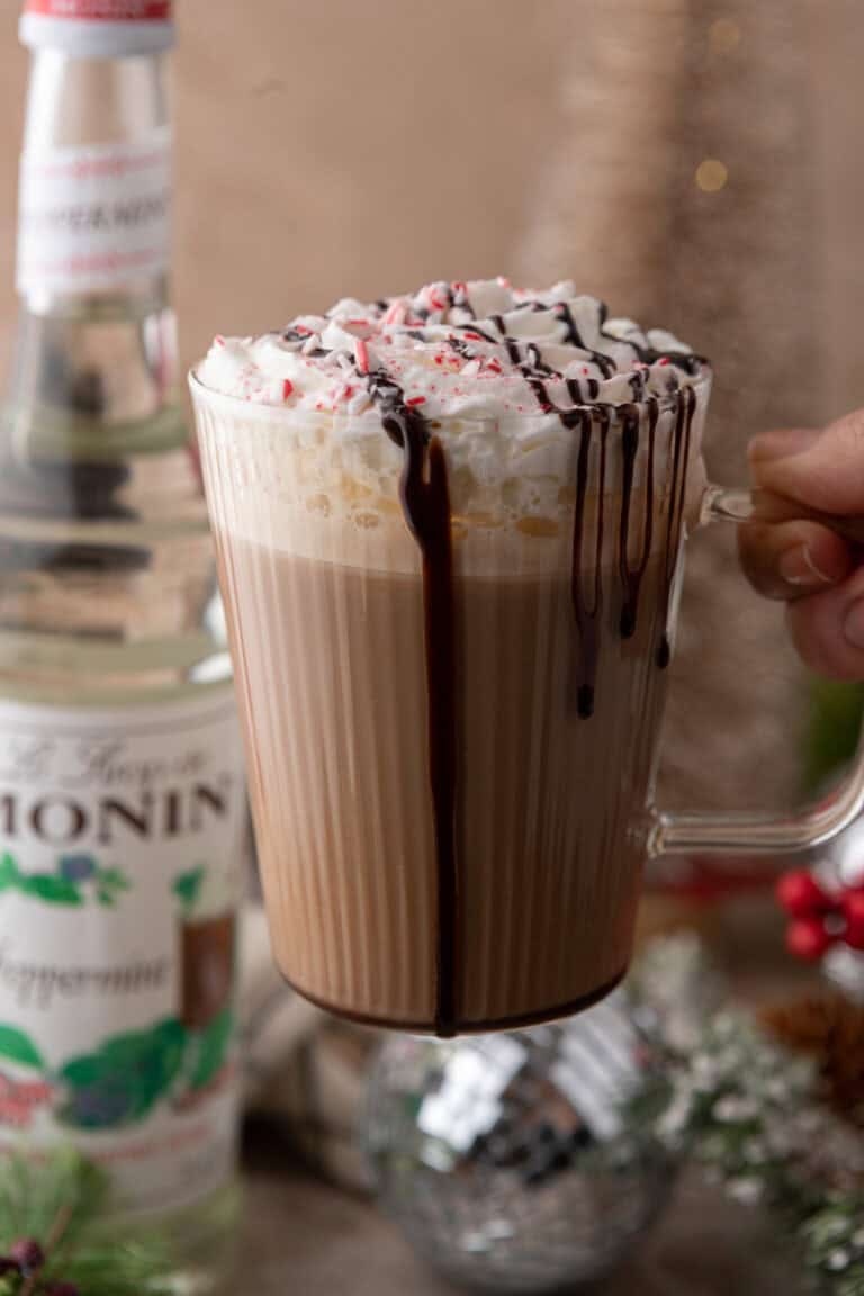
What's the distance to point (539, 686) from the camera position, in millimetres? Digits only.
429
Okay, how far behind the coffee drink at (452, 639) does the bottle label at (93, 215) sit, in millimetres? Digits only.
150
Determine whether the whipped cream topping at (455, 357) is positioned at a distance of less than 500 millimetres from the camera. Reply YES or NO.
YES
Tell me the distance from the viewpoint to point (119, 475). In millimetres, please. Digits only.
616
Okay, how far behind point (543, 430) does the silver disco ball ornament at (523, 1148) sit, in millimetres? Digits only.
186
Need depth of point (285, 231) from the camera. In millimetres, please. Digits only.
803
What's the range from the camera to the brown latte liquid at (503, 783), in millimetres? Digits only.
435
